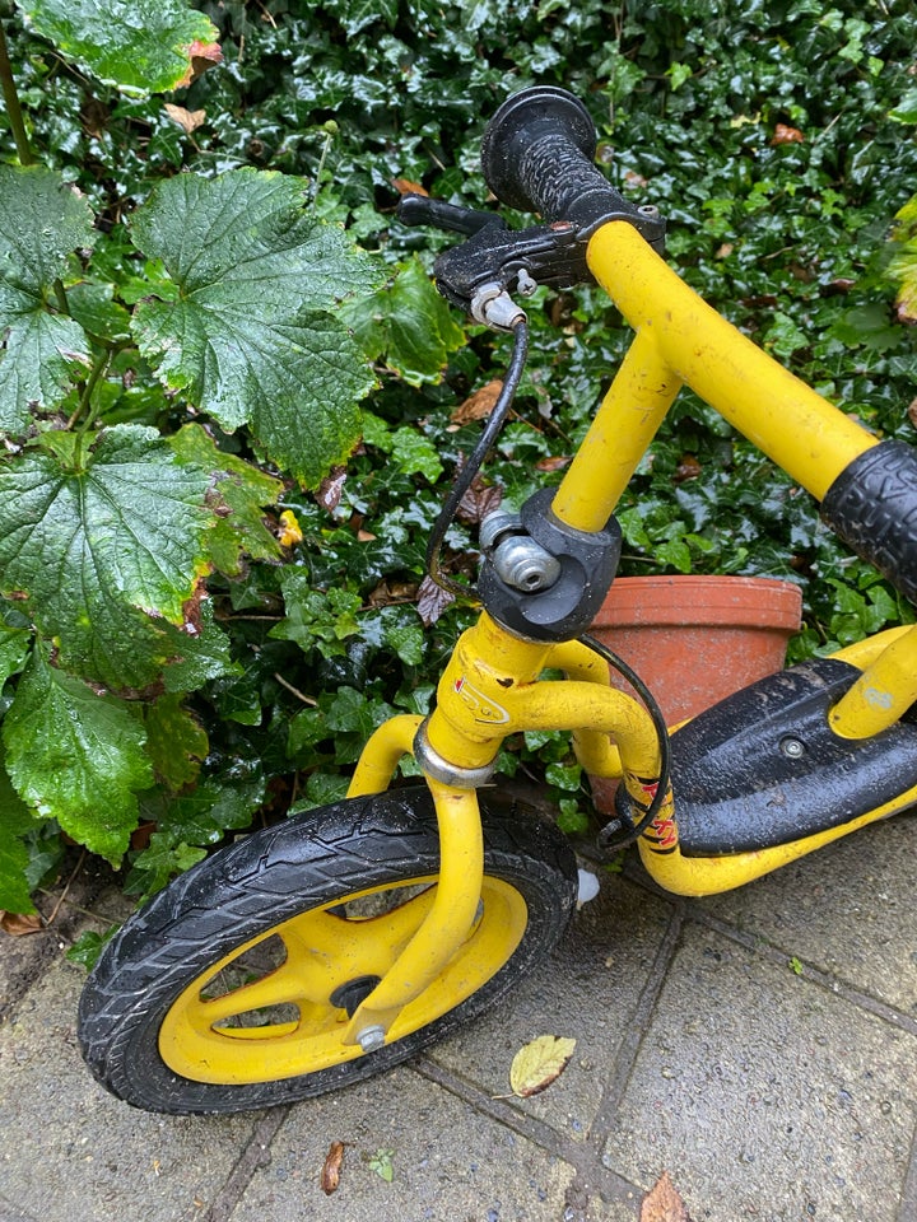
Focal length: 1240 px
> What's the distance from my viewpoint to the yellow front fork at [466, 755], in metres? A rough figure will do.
It's roughly 0.64 m from the lens.
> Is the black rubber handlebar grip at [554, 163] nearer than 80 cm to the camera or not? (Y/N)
Y
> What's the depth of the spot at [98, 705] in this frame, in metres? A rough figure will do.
The spot at [98, 705] sits about 0.69 m away.
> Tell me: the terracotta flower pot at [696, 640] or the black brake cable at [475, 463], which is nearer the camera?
The black brake cable, by the look of it.
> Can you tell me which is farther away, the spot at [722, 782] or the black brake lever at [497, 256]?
The spot at [722, 782] is farther.
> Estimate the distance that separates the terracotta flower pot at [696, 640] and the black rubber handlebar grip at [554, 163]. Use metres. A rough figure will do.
About 0.39 m, straight-line.
